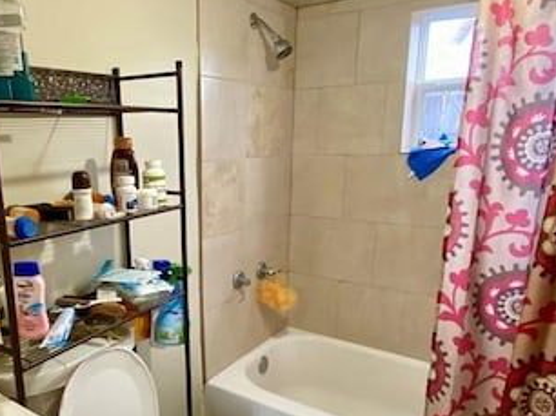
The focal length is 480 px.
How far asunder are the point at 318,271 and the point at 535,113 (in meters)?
1.48

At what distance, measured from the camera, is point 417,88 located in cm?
235

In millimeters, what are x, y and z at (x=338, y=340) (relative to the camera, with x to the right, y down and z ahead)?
(307, 723, 2614)

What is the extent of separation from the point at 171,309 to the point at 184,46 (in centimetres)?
98

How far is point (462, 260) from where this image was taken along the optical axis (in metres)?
1.40

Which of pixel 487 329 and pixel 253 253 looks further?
pixel 253 253

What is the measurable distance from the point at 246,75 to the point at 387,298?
4.18 feet

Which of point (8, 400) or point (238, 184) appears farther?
point (238, 184)

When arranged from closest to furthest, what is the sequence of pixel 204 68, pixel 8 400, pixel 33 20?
pixel 8 400
pixel 33 20
pixel 204 68

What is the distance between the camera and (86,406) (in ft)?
3.99

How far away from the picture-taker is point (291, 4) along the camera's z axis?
8.03 ft

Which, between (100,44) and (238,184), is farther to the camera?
(238,184)

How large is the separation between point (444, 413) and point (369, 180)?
4.00 feet

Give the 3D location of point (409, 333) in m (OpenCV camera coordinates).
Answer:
(0.62, 0.63, 2.44)

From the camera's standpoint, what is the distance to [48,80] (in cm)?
129

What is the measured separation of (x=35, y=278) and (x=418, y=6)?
76.7 inches

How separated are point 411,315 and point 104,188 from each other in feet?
5.27

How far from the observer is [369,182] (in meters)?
2.45

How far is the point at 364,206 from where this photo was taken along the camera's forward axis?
247 centimetres

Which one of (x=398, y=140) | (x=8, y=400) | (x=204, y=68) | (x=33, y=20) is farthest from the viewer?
(x=398, y=140)

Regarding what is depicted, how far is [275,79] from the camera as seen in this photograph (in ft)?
7.89

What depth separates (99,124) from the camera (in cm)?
150

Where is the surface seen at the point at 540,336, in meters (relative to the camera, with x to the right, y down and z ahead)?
(0.65, 0.34, 1.32)
